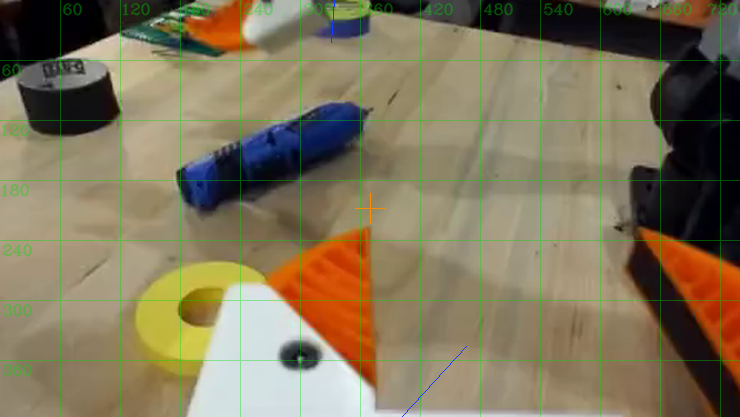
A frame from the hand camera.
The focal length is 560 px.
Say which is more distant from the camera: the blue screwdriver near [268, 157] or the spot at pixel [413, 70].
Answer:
the spot at pixel [413, 70]
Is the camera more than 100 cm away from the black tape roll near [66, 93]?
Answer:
no
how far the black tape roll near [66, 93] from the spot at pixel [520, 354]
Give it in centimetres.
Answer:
47.5 cm
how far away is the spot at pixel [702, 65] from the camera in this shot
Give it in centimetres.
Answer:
40.3 cm
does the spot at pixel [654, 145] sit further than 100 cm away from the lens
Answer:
no
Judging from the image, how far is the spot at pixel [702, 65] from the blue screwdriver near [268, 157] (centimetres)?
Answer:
34.7 cm
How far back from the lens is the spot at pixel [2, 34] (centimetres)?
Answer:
161.7 cm
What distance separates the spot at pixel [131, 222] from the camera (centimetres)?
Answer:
45.5 cm
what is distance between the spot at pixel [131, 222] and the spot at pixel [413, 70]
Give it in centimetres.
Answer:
45.6 cm
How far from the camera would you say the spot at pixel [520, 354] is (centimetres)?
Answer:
37.1 cm
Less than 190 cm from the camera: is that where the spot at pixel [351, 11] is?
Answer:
yes
